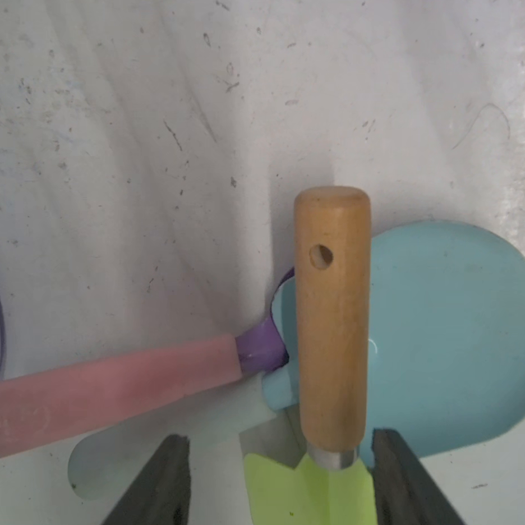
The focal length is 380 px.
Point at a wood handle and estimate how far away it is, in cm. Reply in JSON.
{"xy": [332, 314], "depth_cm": 10.7}
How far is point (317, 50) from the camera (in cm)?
13.2
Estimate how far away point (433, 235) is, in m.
0.113
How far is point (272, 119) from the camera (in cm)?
14.0
